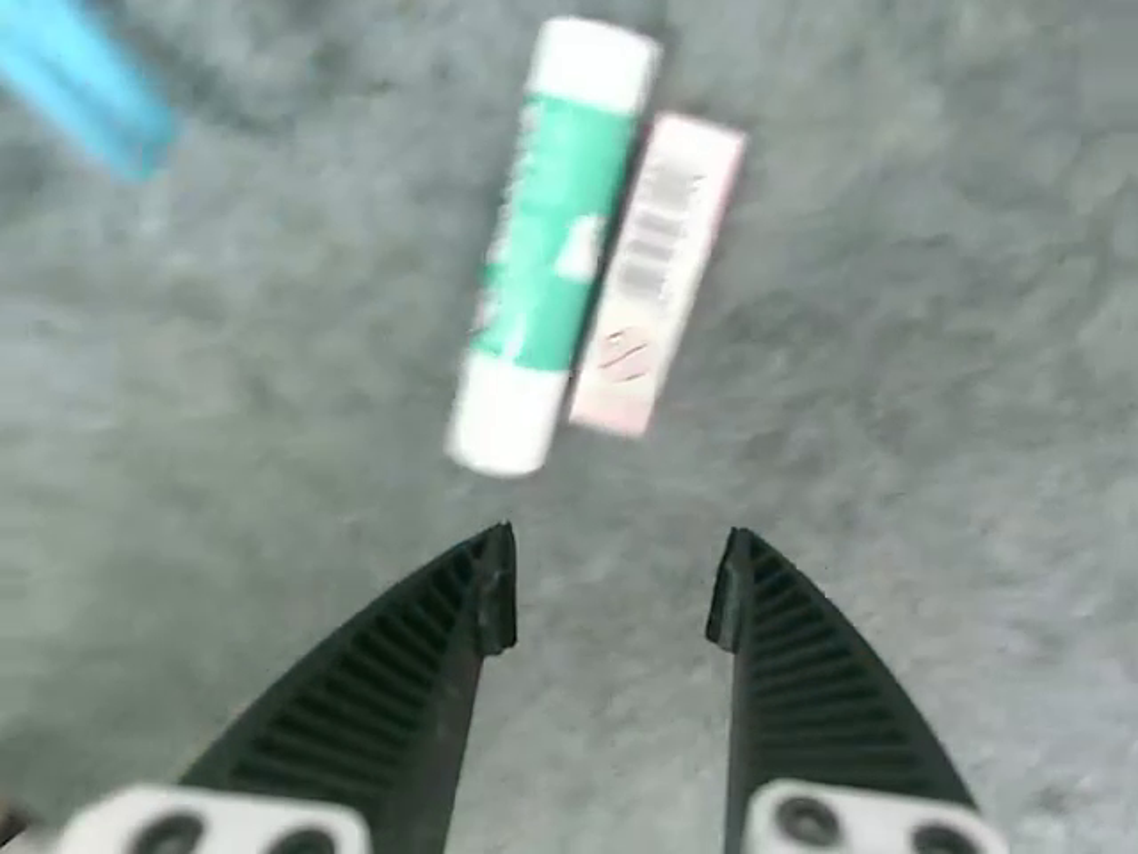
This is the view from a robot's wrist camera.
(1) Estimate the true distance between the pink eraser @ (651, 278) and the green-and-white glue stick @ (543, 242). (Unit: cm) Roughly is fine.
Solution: ~2 cm
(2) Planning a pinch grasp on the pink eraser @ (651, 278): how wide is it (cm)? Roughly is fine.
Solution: I'd say 2 cm.
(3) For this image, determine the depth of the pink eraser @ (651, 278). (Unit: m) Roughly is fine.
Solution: About 0.16 m from the camera.
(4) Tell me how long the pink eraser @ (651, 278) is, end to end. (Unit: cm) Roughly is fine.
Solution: around 6 cm
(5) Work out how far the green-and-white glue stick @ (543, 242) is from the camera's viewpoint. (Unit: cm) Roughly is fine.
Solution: 15 cm.
